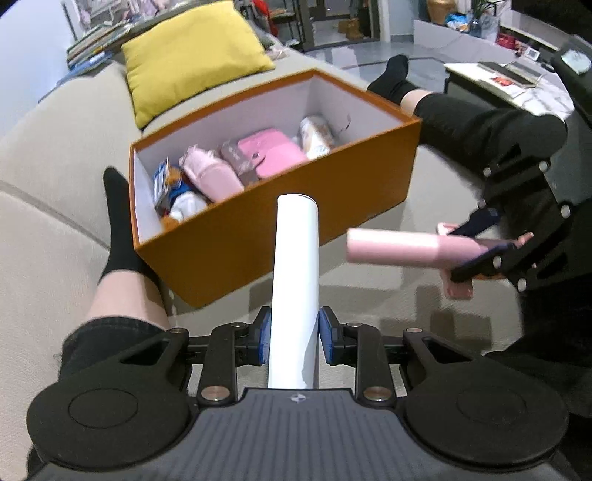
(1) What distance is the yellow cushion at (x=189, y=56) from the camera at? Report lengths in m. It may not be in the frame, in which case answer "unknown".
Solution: 0.61
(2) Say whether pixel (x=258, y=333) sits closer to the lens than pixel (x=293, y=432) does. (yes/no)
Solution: no
